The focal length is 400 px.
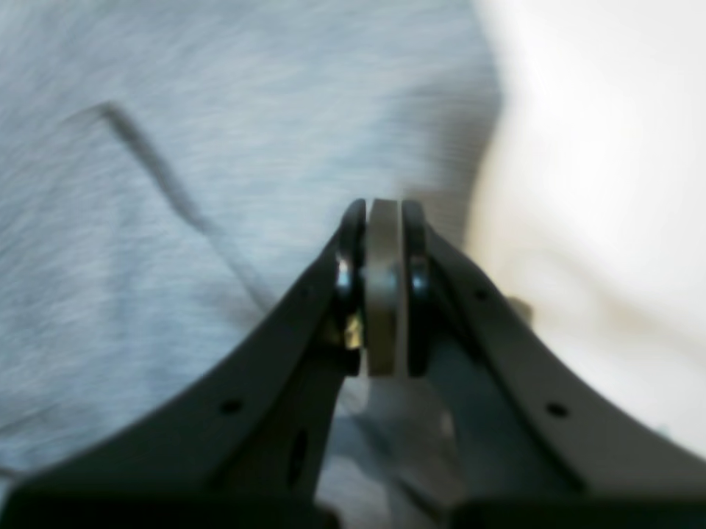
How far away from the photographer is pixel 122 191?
0.194 metres

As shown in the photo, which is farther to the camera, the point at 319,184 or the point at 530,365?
the point at 319,184

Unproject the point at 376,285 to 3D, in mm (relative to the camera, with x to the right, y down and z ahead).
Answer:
(5, 5, 90)

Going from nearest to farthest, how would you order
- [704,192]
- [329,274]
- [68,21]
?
[329,274] < [704,192] < [68,21]

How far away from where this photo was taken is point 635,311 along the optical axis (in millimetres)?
152

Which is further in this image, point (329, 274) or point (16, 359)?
point (16, 359)

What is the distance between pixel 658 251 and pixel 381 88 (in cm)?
13.0

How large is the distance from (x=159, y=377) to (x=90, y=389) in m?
0.038

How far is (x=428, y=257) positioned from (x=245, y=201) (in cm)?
11.4

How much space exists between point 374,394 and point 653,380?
0.116 metres

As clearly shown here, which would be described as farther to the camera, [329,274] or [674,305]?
[674,305]

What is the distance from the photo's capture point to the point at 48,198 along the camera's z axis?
201 mm

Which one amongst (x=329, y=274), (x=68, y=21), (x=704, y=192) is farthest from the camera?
(x=68, y=21)

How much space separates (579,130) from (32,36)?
0.810ft

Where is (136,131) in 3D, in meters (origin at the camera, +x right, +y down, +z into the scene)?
(-0.096, -0.060, 0.190)

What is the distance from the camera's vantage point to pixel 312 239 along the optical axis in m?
0.178

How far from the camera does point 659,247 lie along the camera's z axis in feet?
0.486

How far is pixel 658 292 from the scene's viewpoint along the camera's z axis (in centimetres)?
14.9

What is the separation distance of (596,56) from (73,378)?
0.274 metres

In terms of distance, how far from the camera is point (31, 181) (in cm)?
20.1

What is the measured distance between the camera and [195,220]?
0.619 ft

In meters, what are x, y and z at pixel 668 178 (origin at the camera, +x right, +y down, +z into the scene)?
(0.124, -0.034, 0.146)

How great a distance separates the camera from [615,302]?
153 millimetres
